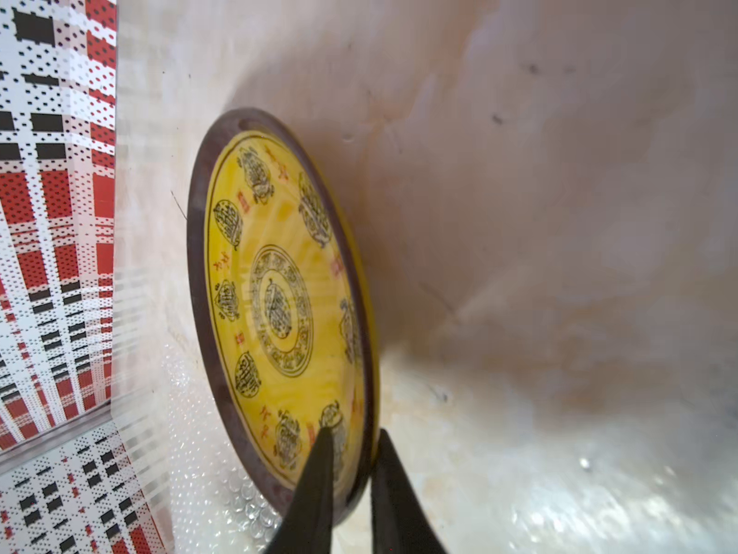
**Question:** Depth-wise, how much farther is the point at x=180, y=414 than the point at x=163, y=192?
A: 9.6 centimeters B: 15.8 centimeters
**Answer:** A: 9.6 centimeters

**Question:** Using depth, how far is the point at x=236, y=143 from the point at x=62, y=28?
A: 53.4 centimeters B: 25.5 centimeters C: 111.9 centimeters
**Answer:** B: 25.5 centimeters

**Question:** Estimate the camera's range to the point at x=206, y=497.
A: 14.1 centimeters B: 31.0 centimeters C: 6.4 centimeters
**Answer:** B: 31.0 centimeters

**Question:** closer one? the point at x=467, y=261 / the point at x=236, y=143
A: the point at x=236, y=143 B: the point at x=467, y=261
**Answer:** B: the point at x=467, y=261

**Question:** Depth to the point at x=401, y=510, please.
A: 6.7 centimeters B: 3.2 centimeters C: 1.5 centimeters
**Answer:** A: 6.7 centimeters

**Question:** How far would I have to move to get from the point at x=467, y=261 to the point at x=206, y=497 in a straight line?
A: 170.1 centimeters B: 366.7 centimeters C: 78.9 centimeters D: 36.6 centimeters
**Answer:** D: 36.6 centimeters

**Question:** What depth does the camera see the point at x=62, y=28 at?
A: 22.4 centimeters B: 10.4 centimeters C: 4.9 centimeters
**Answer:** A: 22.4 centimeters

